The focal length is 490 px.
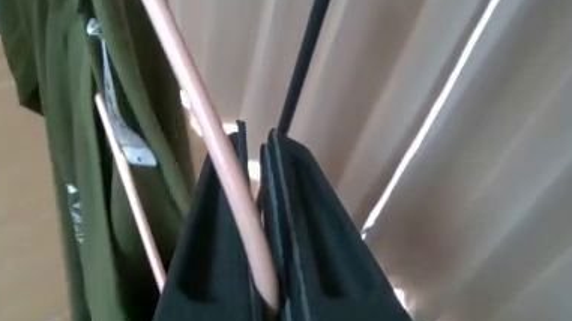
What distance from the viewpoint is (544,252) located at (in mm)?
800

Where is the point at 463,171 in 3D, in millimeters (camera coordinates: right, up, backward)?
(278, -19, -819)

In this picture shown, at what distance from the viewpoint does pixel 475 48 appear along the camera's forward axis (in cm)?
70.6

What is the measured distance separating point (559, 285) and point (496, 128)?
0.280m

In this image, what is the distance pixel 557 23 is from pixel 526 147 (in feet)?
0.588

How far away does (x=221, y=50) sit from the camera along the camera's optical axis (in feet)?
3.765

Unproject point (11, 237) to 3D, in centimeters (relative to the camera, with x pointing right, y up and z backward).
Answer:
(-66.7, -18.9, -110.6)

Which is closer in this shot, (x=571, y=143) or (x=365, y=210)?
(x=571, y=143)

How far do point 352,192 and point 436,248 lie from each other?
19.6 cm

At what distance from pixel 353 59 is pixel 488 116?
0.233 metres

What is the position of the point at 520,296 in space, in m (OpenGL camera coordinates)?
(0.391, -0.231, -0.874)

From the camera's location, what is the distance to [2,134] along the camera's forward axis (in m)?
1.295

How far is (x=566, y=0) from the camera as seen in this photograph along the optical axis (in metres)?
0.606

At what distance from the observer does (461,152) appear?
80.3 cm

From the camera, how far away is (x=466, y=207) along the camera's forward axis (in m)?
0.853

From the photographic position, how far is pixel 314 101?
0.979m

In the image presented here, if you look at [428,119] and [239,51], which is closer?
[428,119]

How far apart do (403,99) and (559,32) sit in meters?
0.244

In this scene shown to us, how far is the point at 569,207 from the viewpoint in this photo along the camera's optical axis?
0.733m

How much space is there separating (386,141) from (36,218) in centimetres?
85.3
